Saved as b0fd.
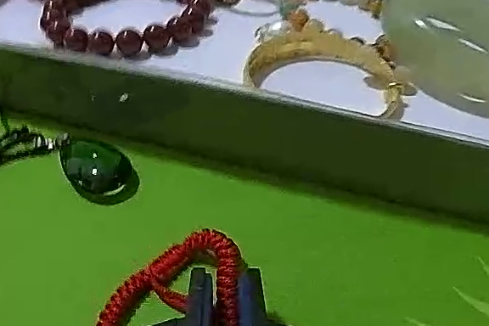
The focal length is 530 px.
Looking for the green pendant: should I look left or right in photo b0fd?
Left
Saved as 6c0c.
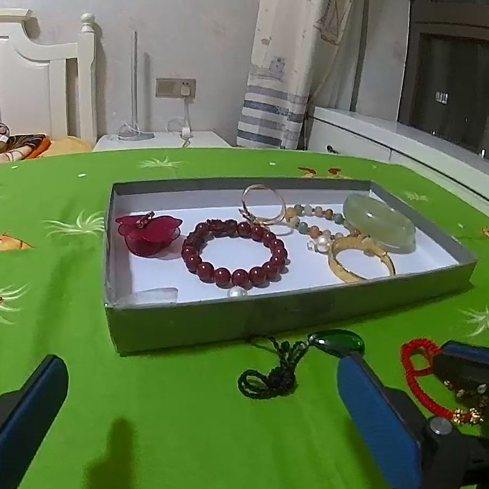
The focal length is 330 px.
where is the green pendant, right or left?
Right
